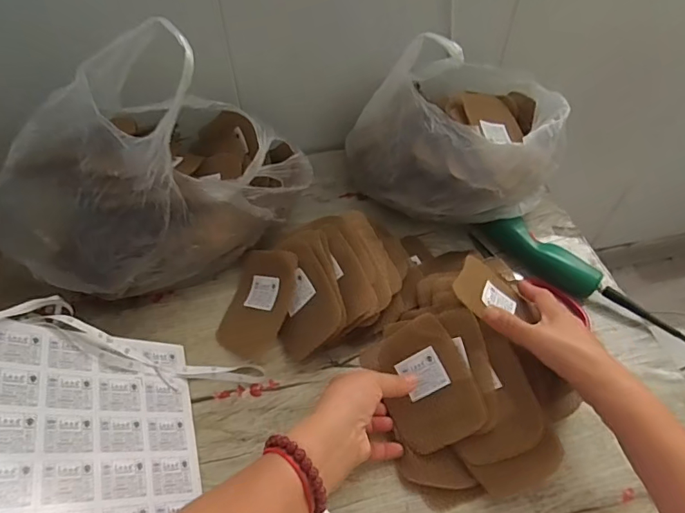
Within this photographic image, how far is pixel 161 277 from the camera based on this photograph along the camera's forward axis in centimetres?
51.8

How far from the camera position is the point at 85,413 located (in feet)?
1.366

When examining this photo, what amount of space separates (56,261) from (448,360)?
41.0 centimetres

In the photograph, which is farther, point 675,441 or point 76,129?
point 76,129

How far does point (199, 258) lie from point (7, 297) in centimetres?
29.5

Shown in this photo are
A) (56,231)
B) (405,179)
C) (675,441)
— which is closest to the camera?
(675,441)

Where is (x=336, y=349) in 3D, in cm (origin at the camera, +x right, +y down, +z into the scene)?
(-0.7, 10.8, 53.7)

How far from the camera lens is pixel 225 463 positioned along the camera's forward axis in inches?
18.13

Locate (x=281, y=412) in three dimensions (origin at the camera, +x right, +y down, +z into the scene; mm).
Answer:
(-65, 166, 492)

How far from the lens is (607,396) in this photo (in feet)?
1.250

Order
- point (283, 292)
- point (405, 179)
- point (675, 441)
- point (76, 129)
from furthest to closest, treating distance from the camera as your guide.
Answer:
point (405, 179) > point (283, 292) > point (76, 129) > point (675, 441)

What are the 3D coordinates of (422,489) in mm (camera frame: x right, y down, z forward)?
(76, 223, 442)

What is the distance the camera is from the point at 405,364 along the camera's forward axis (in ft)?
1.572

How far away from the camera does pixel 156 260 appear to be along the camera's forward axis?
1.602ft

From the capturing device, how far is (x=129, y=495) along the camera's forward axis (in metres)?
0.395

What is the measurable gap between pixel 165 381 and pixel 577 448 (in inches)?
17.09

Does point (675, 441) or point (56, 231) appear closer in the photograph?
point (675, 441)

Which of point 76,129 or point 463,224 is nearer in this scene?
point 76,129

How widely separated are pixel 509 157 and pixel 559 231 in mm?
199

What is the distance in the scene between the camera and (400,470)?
45.2 centimetres

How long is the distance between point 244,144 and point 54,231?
266mm

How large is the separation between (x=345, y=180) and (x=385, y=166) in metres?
0.111

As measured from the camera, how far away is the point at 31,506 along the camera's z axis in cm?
34.2
